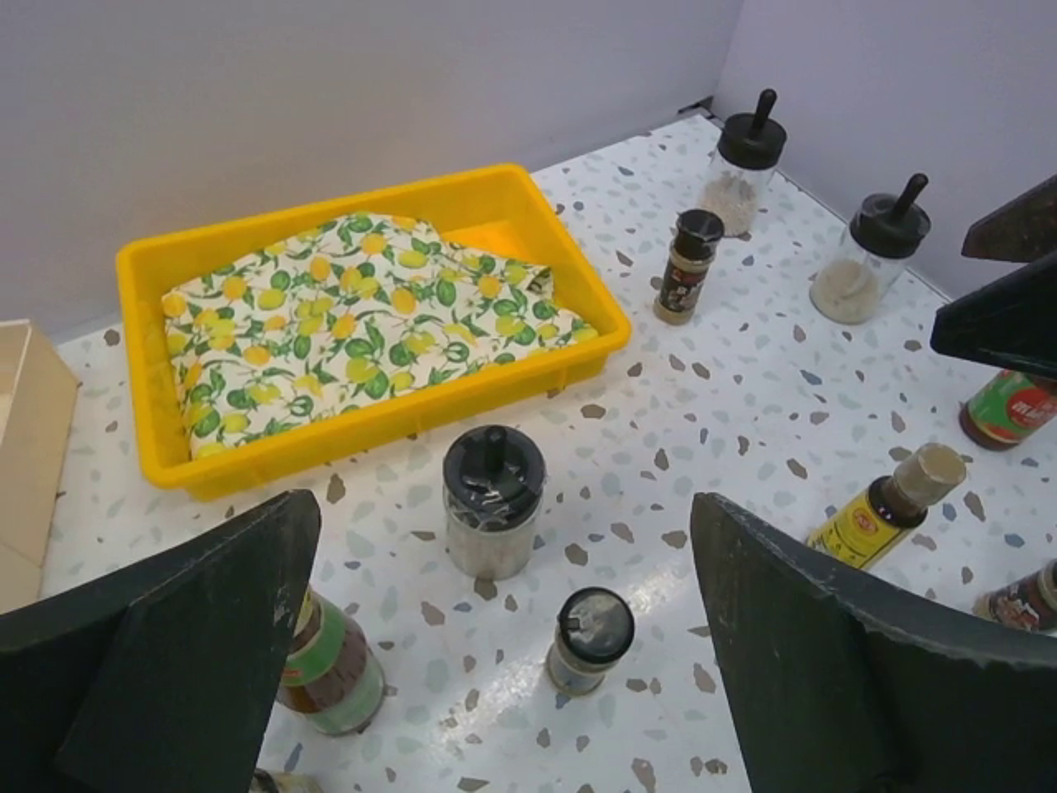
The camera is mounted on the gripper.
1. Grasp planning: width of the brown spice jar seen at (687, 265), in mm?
About 36 millimeters across.
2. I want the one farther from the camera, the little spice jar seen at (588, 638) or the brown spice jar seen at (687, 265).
The brown spice jar is more distant.
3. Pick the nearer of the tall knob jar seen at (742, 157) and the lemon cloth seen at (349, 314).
The lemon cloth is nearer.
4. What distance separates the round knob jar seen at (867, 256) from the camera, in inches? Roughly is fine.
Looks like 22 inches.
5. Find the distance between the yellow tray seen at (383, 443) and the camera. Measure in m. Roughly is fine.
About 0.52 meters from the camera.
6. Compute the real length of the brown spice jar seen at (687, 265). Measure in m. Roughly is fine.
0.11 meters, roughly.
